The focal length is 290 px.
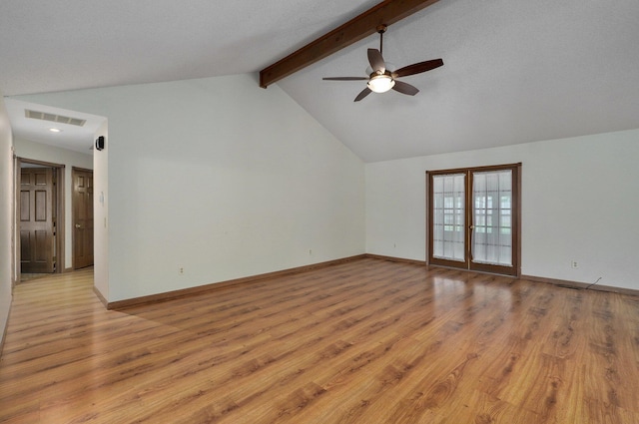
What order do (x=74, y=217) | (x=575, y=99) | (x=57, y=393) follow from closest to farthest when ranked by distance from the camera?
(x=57, y=393) < (x=575, y=99) < (x=74, y=217)

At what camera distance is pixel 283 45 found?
13.2 feet

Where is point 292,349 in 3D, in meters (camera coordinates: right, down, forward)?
(-0.25, 1.27, 2.71)

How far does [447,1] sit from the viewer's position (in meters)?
3.24

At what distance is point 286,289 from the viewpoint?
469 centimetres

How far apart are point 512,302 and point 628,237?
225cm

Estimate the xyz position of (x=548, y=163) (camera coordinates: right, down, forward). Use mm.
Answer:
(4009, -856, 5148)

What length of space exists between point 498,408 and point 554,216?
4460 mm

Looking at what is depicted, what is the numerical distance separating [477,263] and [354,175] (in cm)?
338

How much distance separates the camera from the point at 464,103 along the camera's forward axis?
4734 mm

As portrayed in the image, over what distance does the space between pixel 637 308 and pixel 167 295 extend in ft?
20.7

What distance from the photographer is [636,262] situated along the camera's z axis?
4.43 m

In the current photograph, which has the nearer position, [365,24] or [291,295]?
[365,24]

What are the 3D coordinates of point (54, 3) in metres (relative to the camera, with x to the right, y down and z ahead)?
(-1.51, -1.19, 1.68)

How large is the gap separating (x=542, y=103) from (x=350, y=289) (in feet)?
13.1

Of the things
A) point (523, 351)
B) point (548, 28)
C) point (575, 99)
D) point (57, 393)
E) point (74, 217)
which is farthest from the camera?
point (74, 217)

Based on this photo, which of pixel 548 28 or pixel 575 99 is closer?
pixel 548 28

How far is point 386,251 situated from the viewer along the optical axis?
730 centimetres

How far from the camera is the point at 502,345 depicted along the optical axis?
9.14 feet

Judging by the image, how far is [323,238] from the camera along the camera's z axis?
6559 millimetres

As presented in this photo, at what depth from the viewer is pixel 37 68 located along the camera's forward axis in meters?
2.51

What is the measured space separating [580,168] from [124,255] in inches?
278

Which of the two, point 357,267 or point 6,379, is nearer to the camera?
point 6,379
